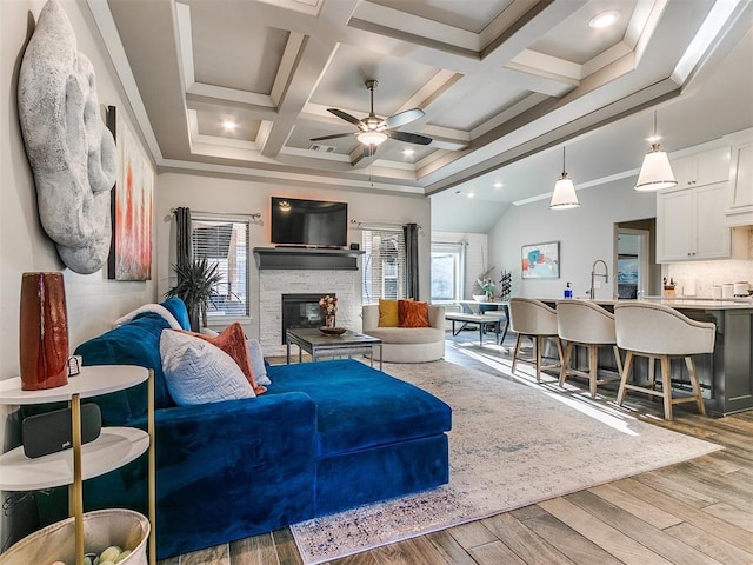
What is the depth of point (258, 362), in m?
2.512
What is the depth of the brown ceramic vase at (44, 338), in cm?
114.8
